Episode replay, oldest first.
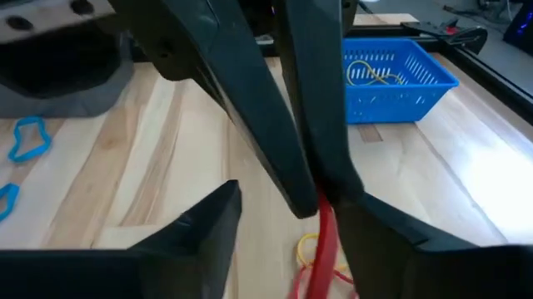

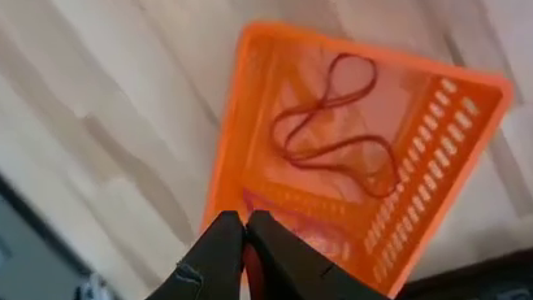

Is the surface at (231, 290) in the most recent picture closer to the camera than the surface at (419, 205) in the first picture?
yes
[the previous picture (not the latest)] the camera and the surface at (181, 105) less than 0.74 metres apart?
yes
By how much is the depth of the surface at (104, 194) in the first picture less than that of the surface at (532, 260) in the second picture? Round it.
0.04 metres
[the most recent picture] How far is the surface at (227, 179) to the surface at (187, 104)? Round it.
0.06 metres
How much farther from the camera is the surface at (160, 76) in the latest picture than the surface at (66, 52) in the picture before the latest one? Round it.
0.16 metres
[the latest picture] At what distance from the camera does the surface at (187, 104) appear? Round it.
0.27 metres
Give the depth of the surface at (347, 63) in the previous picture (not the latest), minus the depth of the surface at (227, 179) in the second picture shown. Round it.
0.12 metres
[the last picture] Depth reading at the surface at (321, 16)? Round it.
0.23 metres
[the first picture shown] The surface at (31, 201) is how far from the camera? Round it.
0.23 metres
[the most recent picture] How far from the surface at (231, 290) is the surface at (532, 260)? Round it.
0.27 metres
